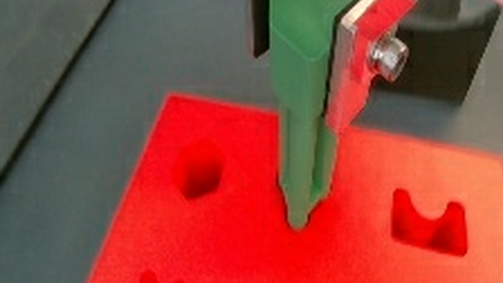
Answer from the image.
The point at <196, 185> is 0.023 m above the table.
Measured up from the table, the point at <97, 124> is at 0.000 m.
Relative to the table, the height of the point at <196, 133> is 0.049 m.
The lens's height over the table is 0.233 m.
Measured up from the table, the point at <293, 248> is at 0.049 m.
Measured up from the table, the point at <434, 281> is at 0.048 m.
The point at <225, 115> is 0.049 m above the table.
